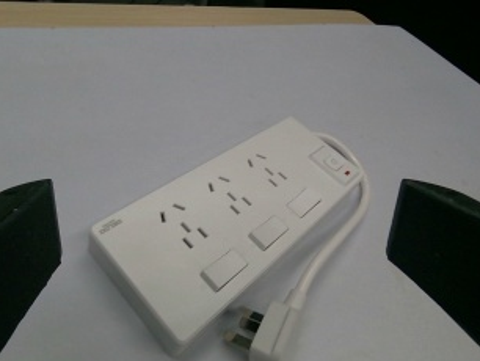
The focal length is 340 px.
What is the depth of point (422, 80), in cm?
49.7
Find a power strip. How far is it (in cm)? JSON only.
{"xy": [196, 239], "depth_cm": 21.3}
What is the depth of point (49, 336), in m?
0.181
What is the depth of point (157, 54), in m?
0.371
